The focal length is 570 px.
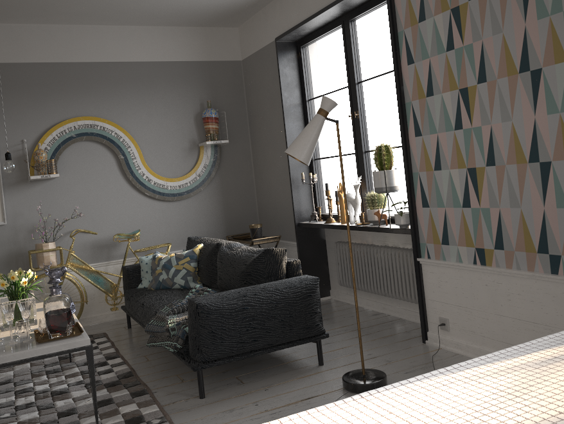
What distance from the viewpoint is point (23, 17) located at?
519 centimetres

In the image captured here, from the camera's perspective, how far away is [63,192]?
557 centimetres

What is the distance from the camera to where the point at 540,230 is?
3.10 metres

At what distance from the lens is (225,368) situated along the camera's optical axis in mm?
3949

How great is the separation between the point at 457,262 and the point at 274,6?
3.19m

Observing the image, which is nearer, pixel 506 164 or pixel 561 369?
pixel 561 369

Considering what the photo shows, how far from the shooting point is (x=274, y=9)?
5.51 metres

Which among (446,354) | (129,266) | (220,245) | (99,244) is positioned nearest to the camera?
(446,354)

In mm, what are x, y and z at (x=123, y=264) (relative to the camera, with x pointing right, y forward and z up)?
(-1574, 5632, -520)

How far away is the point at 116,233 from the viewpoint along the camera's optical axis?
5.80m

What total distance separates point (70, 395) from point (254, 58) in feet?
12.6

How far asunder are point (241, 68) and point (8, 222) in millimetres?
2935

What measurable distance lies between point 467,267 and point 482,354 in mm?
533

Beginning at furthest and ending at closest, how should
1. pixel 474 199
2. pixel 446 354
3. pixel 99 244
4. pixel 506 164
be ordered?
pixel 99 244
pixel 446 354
pixel 474 199
pixel 506 164

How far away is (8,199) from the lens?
17.6 feet

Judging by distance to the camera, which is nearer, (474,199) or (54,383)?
(474,199)

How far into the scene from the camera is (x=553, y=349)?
1396 millimetres

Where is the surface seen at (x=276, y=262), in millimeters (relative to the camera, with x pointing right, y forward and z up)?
(-38, 3870, -342)

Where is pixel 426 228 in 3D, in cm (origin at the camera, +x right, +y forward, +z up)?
(99, 392, -11)

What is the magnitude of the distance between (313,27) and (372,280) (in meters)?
2.33

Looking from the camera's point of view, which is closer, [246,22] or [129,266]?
[129,266]

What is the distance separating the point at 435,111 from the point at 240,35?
10.8 feet

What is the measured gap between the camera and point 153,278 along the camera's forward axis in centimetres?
492
